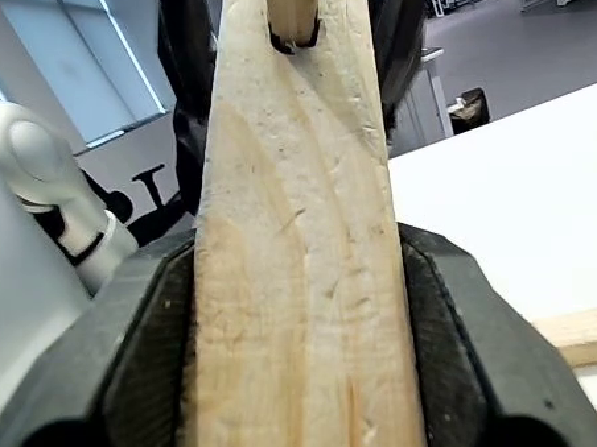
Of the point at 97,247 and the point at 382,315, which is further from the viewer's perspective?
the point at 97,247

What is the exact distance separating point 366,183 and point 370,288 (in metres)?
0.022

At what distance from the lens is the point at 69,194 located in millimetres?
358

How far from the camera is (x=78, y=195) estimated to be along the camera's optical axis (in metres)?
0.366

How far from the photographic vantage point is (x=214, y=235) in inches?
3.22

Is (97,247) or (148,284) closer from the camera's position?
(148,284)

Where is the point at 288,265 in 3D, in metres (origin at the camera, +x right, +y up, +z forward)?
(-0.002, -0.008, 0.080)

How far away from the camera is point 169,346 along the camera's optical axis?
0.067 m

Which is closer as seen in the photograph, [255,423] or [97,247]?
[255,423]

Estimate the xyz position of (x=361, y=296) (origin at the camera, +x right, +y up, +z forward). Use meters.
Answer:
(0.012, -0.014, 0.076)

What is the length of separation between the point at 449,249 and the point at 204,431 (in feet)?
0.179

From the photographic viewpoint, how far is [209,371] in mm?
73

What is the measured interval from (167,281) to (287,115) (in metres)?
0.043

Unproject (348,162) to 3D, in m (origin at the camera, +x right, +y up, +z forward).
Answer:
(0.010, 0.013, 0.084)

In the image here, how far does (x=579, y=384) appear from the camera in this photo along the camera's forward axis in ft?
0.180

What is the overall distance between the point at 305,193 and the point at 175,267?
0.098 ft

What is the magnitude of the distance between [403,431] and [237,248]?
0.144ft

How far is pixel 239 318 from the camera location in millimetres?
77

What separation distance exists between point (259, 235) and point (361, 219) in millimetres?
21

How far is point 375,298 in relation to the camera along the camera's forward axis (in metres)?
0.076

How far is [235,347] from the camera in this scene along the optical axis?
0.075 m
